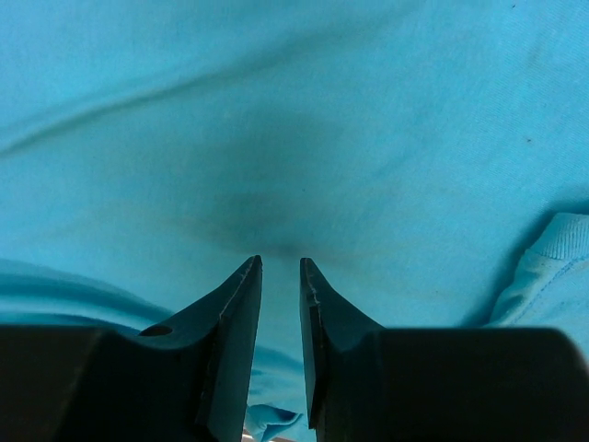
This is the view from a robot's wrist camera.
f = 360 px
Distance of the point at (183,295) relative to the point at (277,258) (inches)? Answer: 2.3 in
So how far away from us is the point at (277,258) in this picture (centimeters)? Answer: 16.7 cm
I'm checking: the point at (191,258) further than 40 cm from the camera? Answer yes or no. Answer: no
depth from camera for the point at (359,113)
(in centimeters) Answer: 12.8 cm
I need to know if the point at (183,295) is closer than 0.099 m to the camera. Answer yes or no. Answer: no
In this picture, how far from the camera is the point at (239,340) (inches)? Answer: 4.1 in
